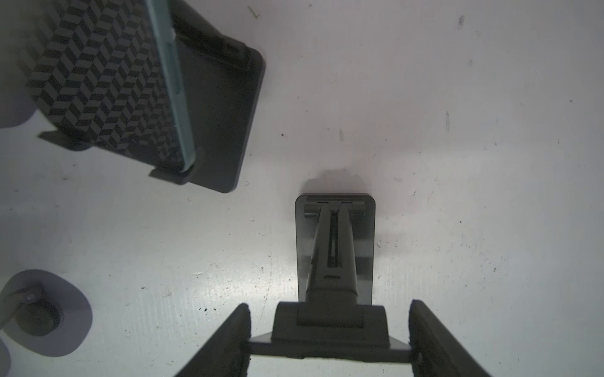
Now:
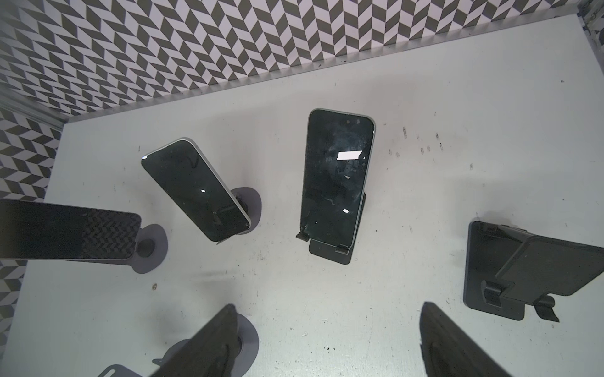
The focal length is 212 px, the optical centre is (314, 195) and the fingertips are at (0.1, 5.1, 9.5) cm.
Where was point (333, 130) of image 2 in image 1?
out of view
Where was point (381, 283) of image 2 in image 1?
[284, 222]
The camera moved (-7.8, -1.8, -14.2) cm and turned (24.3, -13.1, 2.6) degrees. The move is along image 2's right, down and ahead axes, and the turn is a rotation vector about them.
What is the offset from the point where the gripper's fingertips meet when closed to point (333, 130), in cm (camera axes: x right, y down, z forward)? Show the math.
In image 1: out of view, so can't triangulate
Estimated depth ≈ 21.9 cm
Right of the camera ≈ 1.9 cm
Down from the camera ≈ -6.3 cm
From the fingertips = (right, down, depth) − fingertips = (1.9, -6.3, 21.9) − (0.1, 5.1, 9.5) = (1.8, -11.4, 12.4) cm
Between the fingers? no
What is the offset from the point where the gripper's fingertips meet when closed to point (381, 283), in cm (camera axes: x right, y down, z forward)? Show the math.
In image 1: (284, 222)
Lens distortion: small, but non-square pixels can throw off triangulation
Estimated depth ≈ 31.5 cm
Right of the camera ≈ 9.9 cm
Down from the camera ≈ 12.2 cm
From the fingertips = (right, down, depth) − fingertips = (9.9, 12.2, 31.5) − (0.1, 5.1, 9.5) = (9.8, 7.1, 22.0) cm
Between the fingers? no
